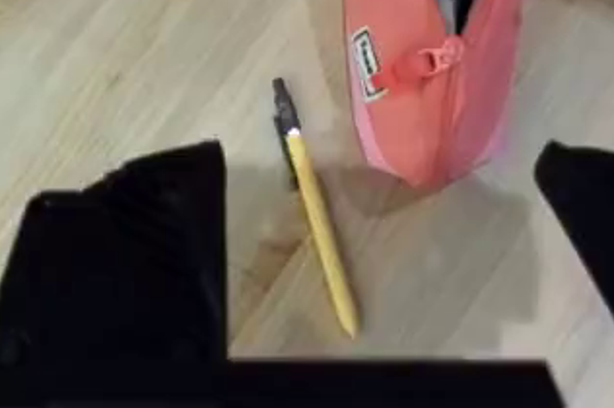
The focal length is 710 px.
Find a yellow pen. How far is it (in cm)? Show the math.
Pixel: (286, 109)
Endpoints: (274, 81), (355, 337)
Span in pixels = sqrt((355 - 274)^2 + (337 - 81)^2) = 269 px
Actual span ≈ 14.7 cm
Depth = focal length * actual span / span in pixels = 710 * 14.7 / 269 = 38.8 cm
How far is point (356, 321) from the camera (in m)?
0.382
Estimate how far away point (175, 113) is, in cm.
41.8
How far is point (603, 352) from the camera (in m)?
0.368
